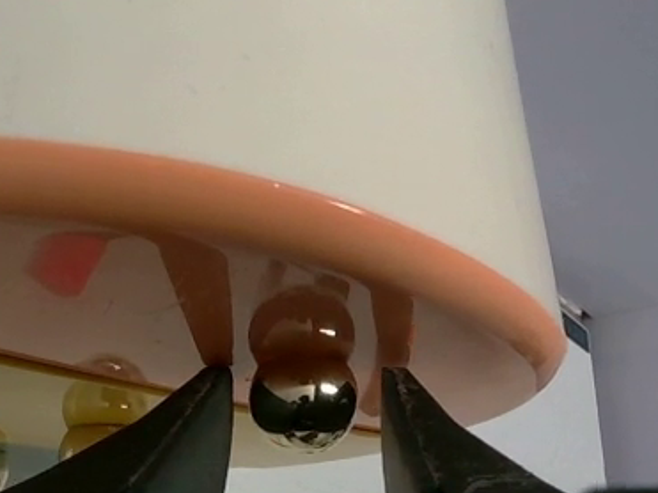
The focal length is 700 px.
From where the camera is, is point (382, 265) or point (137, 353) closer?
point (382, 265)

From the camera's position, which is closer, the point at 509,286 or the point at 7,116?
the point at 7,116

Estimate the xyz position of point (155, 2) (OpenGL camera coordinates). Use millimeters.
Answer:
(-24, 34, -99)

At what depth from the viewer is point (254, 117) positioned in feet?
0.320

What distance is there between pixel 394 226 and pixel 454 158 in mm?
25

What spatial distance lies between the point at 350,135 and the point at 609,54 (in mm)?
520

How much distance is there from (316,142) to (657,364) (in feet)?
3.132

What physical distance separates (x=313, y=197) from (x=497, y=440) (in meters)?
0.613

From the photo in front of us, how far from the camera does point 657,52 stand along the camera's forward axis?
555 mm

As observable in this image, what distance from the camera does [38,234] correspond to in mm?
92

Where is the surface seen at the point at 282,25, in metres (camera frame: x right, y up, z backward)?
(-0.007, 0.033, -0.107)

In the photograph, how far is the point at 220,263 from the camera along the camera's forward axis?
10.2 centimetres

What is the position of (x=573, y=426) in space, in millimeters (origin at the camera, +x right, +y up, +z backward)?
(295, -217, -821)

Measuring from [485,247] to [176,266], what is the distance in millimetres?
53

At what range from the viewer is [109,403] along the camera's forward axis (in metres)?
0.168

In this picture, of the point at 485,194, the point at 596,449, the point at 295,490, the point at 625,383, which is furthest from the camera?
the point at 625,383

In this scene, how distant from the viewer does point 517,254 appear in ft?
0.428

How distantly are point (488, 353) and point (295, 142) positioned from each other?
6.4 cm

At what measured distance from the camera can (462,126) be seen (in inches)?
5.04

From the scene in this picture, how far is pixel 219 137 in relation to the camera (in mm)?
93

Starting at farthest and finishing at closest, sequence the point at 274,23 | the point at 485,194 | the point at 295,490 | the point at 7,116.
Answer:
the point at 295,490, the point at 485,194, the point at 274,23, the point at 7,116

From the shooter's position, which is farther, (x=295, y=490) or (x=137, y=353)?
(x=295, y=490)

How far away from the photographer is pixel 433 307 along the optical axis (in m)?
0.117
